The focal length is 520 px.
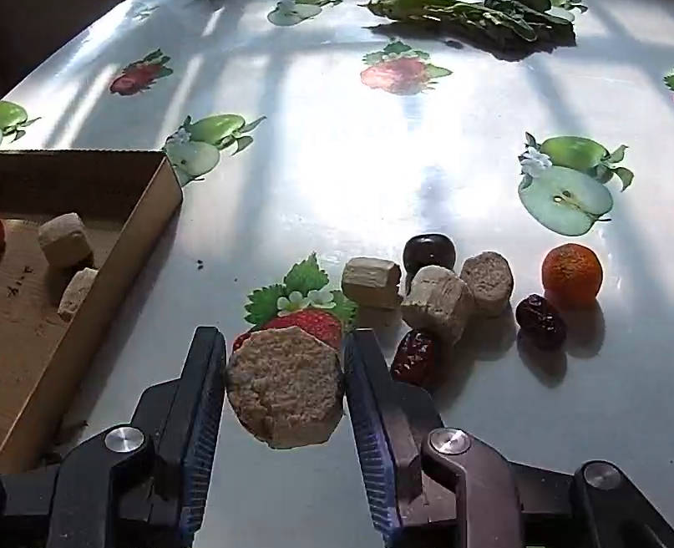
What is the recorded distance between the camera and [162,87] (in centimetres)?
44.3

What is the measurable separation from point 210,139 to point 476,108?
0.662 ft

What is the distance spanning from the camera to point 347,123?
0.36 meters

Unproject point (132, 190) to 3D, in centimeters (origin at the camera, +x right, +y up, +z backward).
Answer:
(-14.3, 5.7, -33.6)

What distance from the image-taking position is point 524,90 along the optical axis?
1.171 ft

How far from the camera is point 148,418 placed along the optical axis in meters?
0.09

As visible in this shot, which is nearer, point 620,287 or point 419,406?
point 419,406

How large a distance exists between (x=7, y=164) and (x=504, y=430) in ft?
1.33

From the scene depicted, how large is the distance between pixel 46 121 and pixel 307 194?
32.4 centimetres

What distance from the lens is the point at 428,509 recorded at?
0.236ft

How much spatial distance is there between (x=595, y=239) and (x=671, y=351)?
7.9 centimetres

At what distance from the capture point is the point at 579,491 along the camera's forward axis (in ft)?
0.23

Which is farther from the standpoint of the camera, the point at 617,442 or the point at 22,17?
the point at 22,17

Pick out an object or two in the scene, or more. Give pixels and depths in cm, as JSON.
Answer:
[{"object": "worktop", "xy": [453, 150], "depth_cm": 32.5}, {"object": "beige chunk", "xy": [286, 396], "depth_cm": 11.3}]

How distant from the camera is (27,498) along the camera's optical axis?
65 mm

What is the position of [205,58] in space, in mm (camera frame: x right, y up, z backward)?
(-129, 214, -467)

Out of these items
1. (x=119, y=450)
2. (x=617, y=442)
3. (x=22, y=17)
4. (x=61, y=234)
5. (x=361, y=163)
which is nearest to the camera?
(x=119, y=450)

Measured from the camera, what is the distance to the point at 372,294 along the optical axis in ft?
0.82
